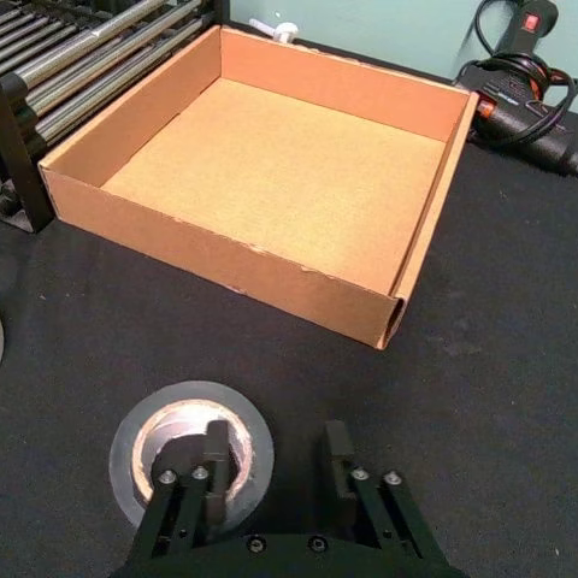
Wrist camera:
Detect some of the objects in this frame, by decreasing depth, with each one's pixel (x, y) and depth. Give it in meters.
small white plastic object: [287, 31]; 0.410 m
brown cardboard box: [312, 186]; 0.305 m
metal roller conveyor: [99, 52]; 0.274 m
metal roller conveyor: [58, 88]; 0.251 m
metal roller conveyor: [53, 62]; 0.243 m
gray tape roll: [172, 411]; 0.193 m

